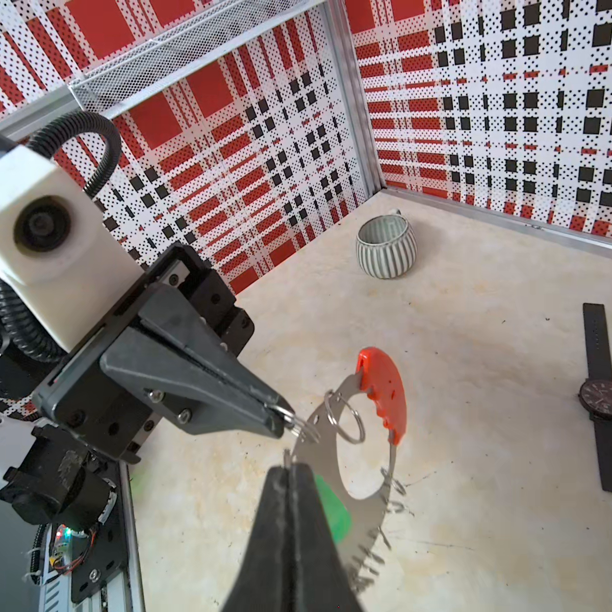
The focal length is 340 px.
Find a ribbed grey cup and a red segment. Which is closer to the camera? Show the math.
Ribbed grey cup: pixel (379, 262), depth ≈ 57.2 cm
Red segment: pixel (212, 94), depth ≈ 64.4 cm
Compare the depths: 57.2 < 64.4
Answer: ribbed grey cup
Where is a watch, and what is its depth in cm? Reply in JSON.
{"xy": [604, 396], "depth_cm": 35.0}
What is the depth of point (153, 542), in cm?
43.1
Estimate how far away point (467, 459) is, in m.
0.363
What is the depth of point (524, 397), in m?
0.385
